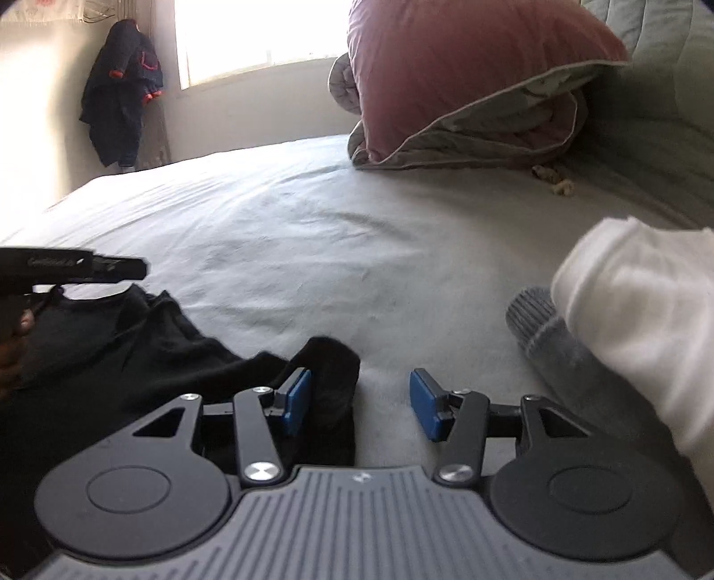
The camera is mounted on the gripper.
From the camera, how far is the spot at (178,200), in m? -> 0.571 meters
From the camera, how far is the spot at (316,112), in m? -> 1.955 meters
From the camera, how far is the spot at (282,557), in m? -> 0.036 meters
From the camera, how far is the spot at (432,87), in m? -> 0.357 meters
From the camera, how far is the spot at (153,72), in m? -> 1.607 meters
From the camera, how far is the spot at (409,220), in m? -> 0.328 meters
